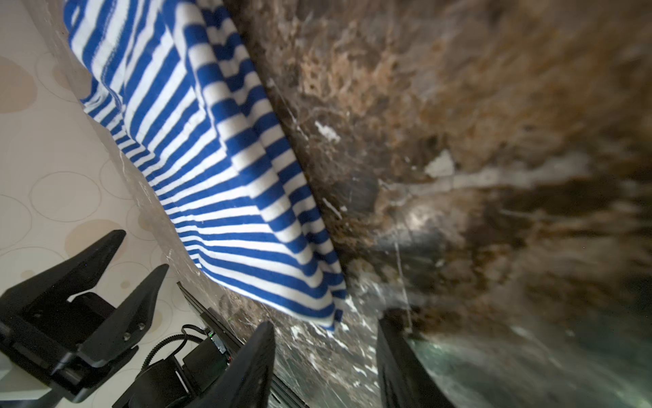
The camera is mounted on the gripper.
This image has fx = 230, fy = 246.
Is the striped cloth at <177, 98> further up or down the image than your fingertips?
Up
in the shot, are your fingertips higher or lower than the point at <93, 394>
Higher
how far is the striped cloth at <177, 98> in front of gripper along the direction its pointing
About 5 centimetres
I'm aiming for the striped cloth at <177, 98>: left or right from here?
Left
